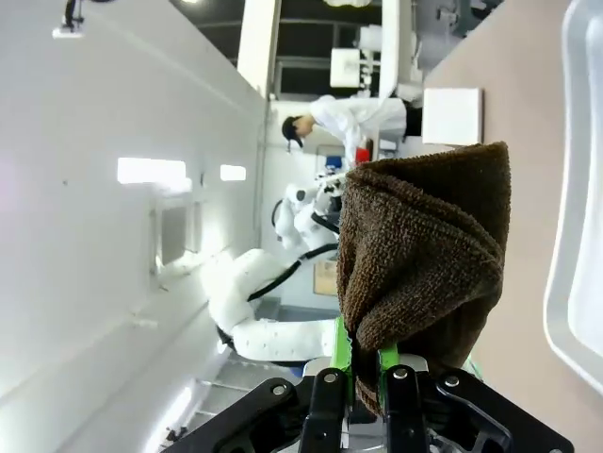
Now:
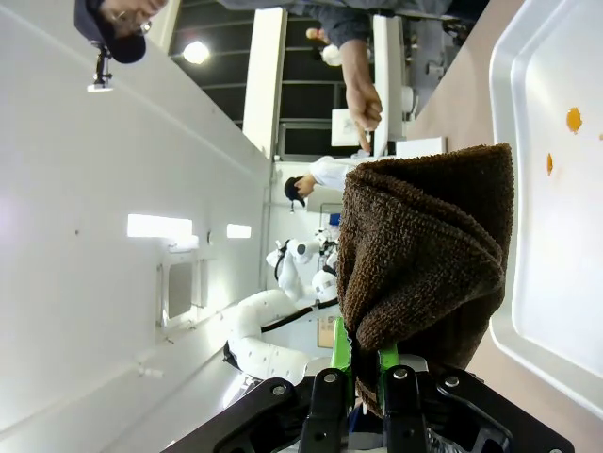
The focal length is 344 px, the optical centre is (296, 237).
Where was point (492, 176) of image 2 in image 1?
on the gripper
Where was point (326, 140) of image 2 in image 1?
[325, 79]
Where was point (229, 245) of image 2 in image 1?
[223, 187]
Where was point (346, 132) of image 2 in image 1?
[346, 73]
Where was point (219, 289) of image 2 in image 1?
[213, 232]
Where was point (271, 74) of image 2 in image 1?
[269, 12]
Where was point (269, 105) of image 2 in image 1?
[266, 43]
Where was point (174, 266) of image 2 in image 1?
[167, 211]
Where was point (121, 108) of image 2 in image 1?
[109, 49]
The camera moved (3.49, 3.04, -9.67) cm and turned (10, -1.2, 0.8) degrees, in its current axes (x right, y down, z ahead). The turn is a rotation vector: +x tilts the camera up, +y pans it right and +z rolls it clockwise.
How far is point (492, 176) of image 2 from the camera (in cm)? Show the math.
In image 1: it moves with the camera, so can't triangulate
Estimated depth ≈ 10.1 cm
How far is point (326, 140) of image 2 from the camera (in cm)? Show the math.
In image 1: (325, 79)
Lens distortion: too large to triangulate
Estimated depth ≈ 597.7 cm
